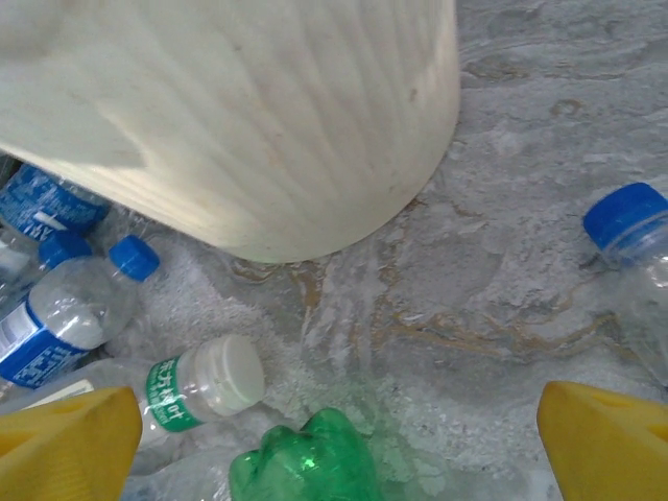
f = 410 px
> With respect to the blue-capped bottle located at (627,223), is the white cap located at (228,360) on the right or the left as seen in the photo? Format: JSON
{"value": "left"}
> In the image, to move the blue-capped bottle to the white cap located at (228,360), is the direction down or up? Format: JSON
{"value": "down"}
